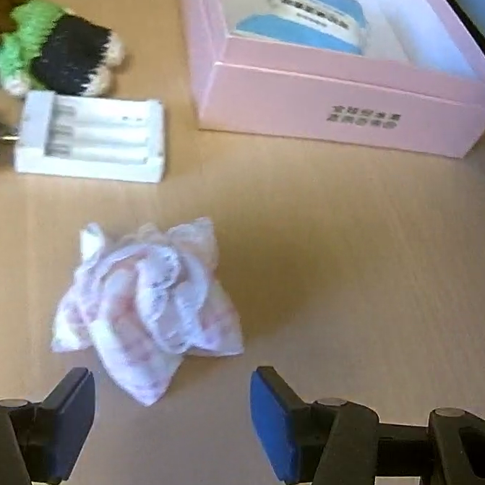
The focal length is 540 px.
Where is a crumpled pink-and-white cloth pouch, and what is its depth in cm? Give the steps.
Location: (147, 306)
Endpoints: (53, 320), (234, 307)
Size in the image = √((234 − 53)² + (320 − 307)²) = 181 px
Actual size ≈ 7.2 cm
Depth = focal length × actual size ÷ size in the image = 540 × 7.2 ÷ 181 = 21.5 cm
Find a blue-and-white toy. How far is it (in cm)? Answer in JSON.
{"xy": [303, 20], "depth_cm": 32.3}
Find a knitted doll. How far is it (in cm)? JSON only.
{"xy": [10, 35], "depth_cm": 26.9}
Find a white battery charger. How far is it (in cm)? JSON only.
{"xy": [89, 137], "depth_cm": 27.7}
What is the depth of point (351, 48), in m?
0.316
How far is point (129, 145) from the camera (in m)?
0.280
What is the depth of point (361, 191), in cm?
31.0
